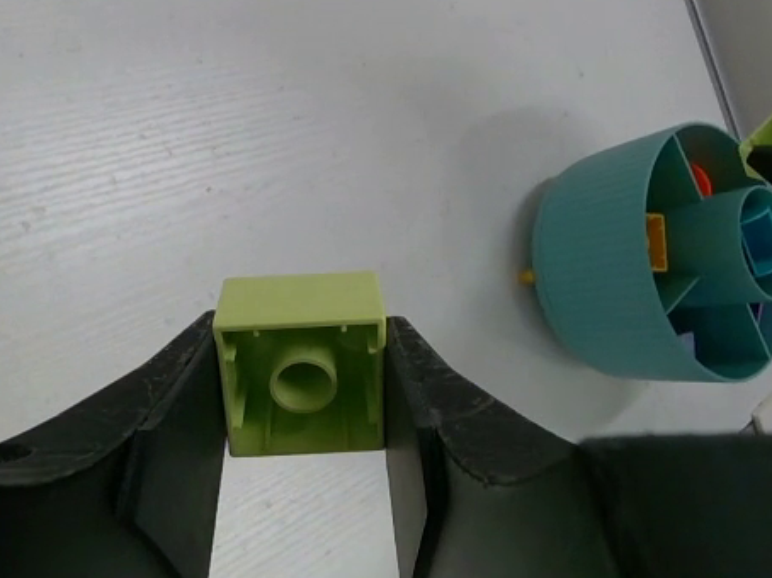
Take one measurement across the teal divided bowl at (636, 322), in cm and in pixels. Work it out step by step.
Real size ≈ 13.5 cm
Edges: (664, 131), (664, 378)
Apparent size = 378 - 131 = 247 px
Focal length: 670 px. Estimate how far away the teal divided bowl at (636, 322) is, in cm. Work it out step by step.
Depth = focal length · real size / apparent size = 670 · 13.5 / 247 = 36.6 cm
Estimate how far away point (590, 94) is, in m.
0.48
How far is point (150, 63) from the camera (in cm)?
31.2
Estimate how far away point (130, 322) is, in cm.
29.0
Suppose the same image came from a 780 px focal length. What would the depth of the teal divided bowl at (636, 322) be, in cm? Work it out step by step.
Depth = focal length · real size / apparent size = 780 · 13.5 / 247 = 42.6 cm
